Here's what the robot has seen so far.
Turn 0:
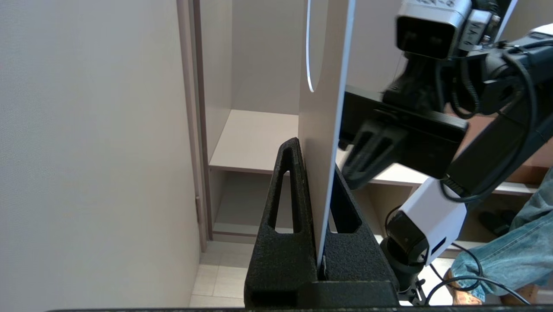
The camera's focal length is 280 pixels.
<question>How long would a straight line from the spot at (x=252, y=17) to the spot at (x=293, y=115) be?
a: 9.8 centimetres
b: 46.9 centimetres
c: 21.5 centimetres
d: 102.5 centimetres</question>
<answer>b</answer>
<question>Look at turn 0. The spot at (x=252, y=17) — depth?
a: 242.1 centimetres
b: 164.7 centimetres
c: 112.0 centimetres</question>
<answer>c</answer>
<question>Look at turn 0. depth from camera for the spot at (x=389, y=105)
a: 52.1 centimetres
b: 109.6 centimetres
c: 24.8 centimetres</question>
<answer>c</answer>
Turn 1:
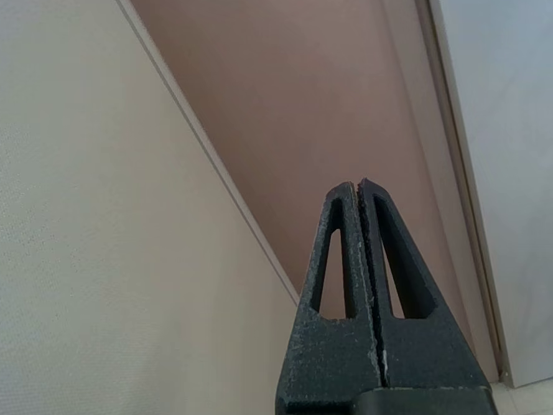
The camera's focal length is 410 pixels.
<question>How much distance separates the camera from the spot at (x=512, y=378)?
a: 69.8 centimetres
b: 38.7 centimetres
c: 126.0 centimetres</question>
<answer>a</answer>
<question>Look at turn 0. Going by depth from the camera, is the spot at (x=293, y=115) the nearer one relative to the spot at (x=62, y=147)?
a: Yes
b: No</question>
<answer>b</answer>
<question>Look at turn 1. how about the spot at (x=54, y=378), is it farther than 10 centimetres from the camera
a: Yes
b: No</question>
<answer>a</answer>
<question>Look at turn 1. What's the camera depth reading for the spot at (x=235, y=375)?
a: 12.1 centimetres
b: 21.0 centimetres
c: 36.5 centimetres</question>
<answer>c</answer>
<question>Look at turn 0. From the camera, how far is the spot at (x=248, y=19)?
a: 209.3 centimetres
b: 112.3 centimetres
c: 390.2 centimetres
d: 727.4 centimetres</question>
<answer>b</answer>
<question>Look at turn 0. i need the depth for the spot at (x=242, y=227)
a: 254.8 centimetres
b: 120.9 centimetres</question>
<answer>b</answer>
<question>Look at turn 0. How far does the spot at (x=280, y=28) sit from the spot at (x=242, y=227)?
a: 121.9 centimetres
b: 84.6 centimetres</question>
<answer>b</answer>
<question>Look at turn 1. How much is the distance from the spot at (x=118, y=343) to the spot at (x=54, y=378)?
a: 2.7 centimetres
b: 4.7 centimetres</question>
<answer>b</answer>
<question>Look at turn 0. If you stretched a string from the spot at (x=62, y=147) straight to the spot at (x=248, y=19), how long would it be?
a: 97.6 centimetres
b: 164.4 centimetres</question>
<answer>a</answer>
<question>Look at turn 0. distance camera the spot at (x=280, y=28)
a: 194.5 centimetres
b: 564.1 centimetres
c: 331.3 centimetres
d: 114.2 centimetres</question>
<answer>d</answer>
